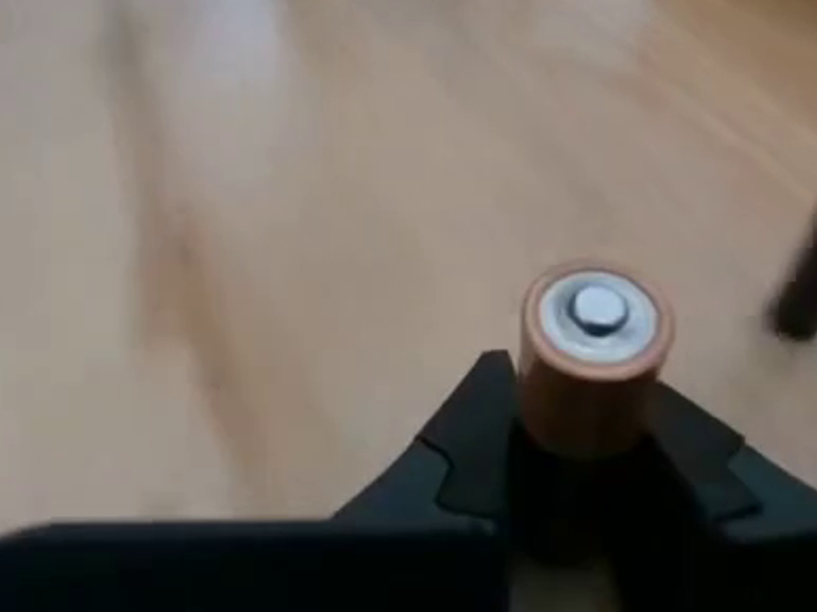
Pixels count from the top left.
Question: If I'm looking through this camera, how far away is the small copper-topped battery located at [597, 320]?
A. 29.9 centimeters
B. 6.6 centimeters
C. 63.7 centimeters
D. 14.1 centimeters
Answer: B

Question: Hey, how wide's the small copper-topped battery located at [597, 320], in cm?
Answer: 1.3 centimeters

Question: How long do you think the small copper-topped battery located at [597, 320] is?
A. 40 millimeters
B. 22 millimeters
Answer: B

